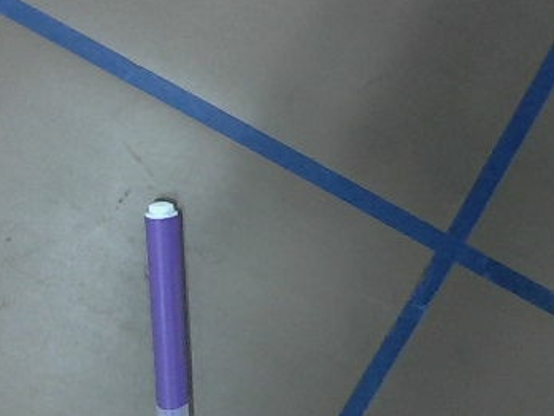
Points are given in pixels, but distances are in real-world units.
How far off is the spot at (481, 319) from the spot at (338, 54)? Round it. approx. 14 centimetres
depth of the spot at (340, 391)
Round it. approx. 35 centimetres
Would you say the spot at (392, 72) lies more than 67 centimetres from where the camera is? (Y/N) N
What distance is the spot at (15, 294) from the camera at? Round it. approx. 34 centimetres
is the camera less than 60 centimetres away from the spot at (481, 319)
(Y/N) Y
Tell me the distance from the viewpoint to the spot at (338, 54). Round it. approx. 32 centimetres
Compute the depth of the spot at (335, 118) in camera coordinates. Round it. approx. 32 centimetres
